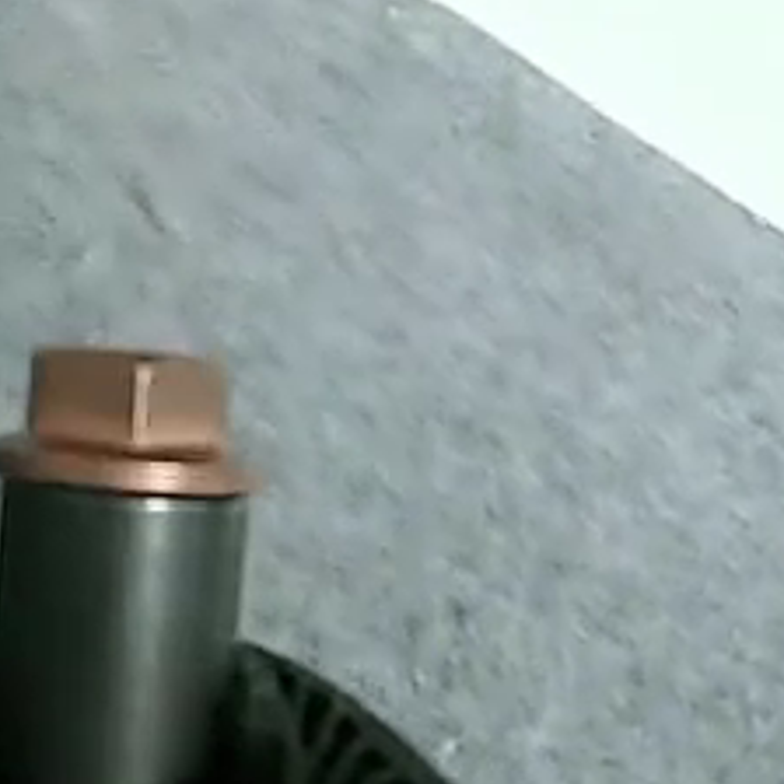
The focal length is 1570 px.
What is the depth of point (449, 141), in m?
0.391
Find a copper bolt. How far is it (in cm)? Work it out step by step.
Pixel: (131, 421)
Edges: (113, 492), (125, 353)
Span in pixels = √((125 - 113)² + (492 - 353)²) = 140 px
Real span ≈ 1.0 cm
Depth = focal length × real span / span in pixels = 1570 × 1.0 / 140 = 11.2 cm
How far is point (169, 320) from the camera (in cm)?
30.0
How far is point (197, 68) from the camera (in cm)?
36.6
